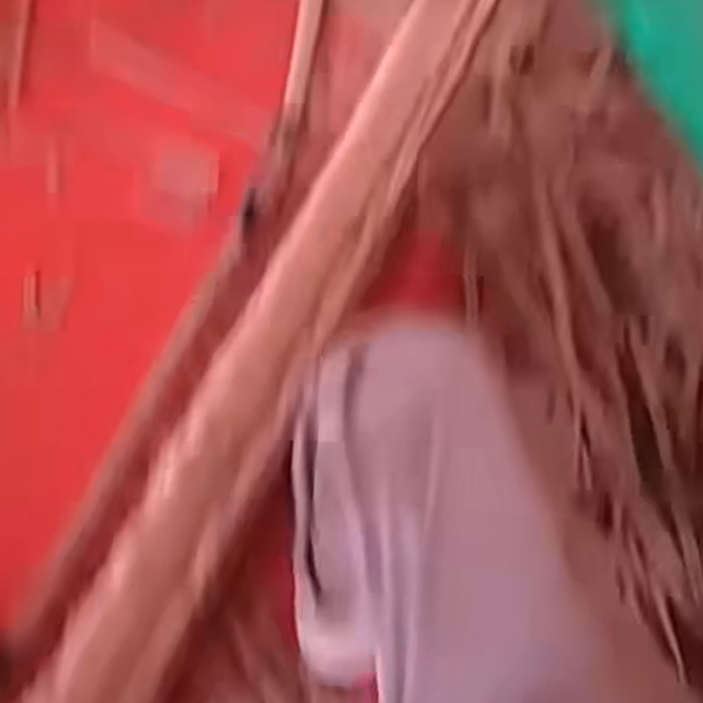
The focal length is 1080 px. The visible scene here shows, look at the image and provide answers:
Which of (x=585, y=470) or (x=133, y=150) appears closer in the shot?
(x=585, y=470)

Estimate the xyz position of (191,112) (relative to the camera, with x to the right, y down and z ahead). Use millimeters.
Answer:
(-165, -246, 1091)

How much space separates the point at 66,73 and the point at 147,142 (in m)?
0.124

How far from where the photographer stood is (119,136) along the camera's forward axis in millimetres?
1092

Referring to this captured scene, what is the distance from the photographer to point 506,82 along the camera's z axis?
3.499 ft

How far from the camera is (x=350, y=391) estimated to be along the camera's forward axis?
554mm

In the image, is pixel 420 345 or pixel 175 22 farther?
pixel 175 22

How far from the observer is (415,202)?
102.3 centimetres

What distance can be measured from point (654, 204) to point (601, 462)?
0.258 m

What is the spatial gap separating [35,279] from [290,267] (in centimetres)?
72.1

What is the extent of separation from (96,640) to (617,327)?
757 millimetres

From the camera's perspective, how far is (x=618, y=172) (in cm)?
104.6

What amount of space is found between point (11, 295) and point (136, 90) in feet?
0.836

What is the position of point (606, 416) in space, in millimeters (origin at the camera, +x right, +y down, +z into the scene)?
(227, 57, 980)

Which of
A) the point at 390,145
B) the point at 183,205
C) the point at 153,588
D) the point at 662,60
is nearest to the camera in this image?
the point at 153,588

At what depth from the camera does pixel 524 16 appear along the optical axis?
1.077 m

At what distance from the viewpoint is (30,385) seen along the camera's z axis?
1012 mm

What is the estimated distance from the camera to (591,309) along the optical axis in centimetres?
101.3

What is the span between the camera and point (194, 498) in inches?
13.80

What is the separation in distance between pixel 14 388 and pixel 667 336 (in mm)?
608

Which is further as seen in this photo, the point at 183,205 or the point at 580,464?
the point at 183,205

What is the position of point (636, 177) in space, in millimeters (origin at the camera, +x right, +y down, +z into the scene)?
(273, -168, 1041)

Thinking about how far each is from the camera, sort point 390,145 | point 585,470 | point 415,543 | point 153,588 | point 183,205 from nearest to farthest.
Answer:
point 153,588 < point 390,145 < point 415,543 < point 585,470 < point 183,205
